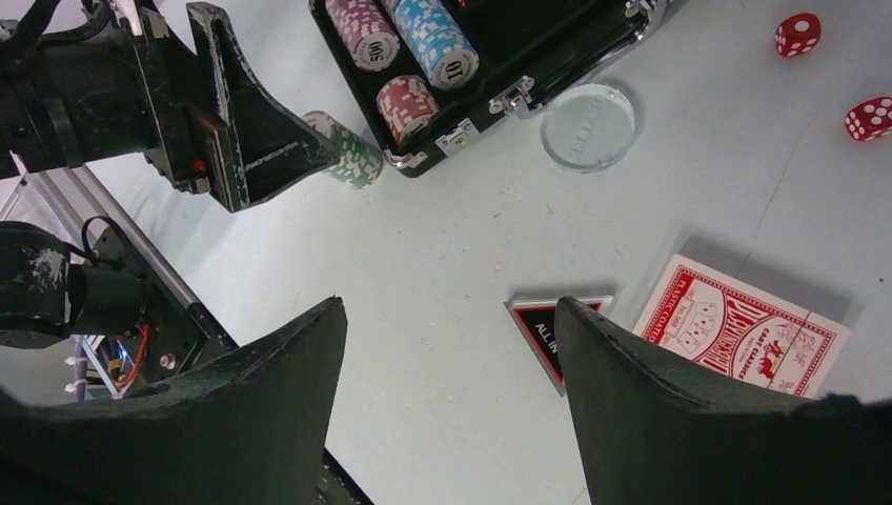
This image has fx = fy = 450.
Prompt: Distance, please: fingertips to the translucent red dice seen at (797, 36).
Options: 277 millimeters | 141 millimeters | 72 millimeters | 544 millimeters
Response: 277 millimeters

